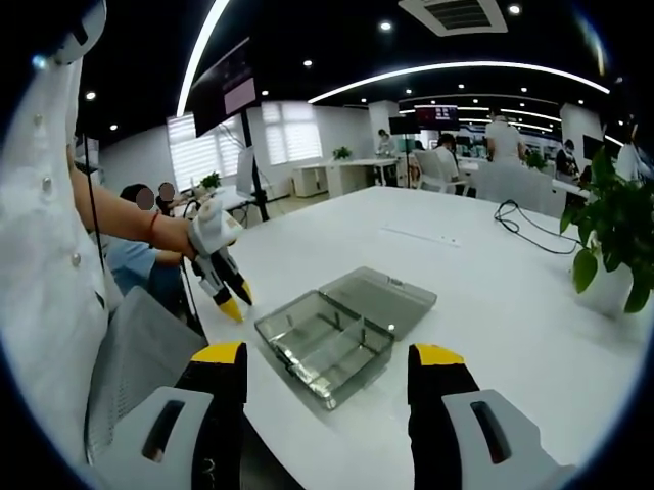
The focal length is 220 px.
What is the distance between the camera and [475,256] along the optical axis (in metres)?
0.434

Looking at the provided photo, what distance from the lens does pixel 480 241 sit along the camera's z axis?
495 millimetres

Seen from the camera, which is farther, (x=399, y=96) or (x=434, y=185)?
(x=399, y=96)

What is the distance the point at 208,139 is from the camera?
4.028 metres

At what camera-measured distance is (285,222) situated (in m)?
0.869

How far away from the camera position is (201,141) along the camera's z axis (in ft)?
12.959

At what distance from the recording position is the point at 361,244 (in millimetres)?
585

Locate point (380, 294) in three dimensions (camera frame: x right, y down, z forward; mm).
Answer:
(87, 73, 343)

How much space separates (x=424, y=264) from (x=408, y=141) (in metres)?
3.634

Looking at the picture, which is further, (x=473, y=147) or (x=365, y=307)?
(x=473, y=147)

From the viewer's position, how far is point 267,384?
236 mm

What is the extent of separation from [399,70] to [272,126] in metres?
3.334

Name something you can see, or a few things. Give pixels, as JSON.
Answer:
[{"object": "box", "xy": [325, 346]}]

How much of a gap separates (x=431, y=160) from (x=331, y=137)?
4.640m

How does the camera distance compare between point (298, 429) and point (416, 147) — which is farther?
point (416, 147)

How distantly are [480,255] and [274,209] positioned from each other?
14.088ft

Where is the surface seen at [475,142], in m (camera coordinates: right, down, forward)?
(4.363, -3.174, 4.679)

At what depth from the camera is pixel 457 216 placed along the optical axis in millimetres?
682
